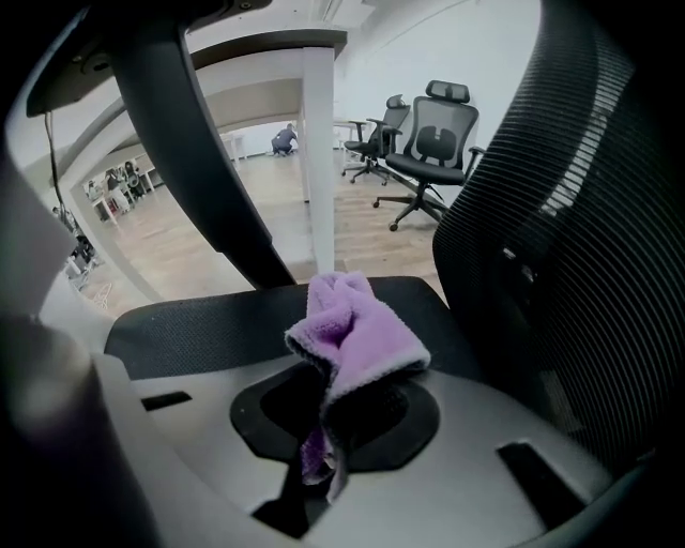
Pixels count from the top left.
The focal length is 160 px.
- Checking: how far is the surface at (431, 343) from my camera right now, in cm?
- 12.7cm.
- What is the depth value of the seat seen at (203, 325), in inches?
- Close to 4.3in.
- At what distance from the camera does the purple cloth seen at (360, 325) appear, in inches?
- That's 3.0in.
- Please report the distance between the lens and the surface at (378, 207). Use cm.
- Roughly 134.3cm from the viewpoint.
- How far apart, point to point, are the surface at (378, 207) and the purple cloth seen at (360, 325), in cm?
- Just about 142.7cm.
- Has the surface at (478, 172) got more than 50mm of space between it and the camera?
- Yes.
